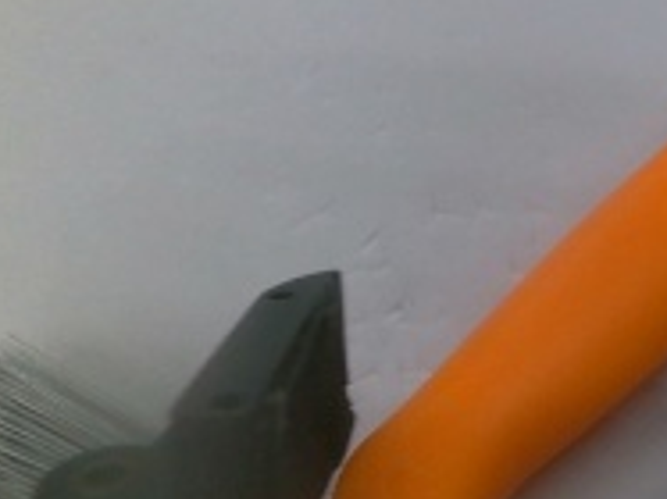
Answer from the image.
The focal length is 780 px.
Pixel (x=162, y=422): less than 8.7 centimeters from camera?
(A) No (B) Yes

A

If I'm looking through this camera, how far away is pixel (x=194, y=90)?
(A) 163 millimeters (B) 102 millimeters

A

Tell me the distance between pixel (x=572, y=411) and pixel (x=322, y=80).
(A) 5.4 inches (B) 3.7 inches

B

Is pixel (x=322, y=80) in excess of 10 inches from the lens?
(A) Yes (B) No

B

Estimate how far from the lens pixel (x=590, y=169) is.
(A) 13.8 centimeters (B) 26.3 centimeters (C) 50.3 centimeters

A

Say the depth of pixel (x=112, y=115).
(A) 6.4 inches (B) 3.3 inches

A

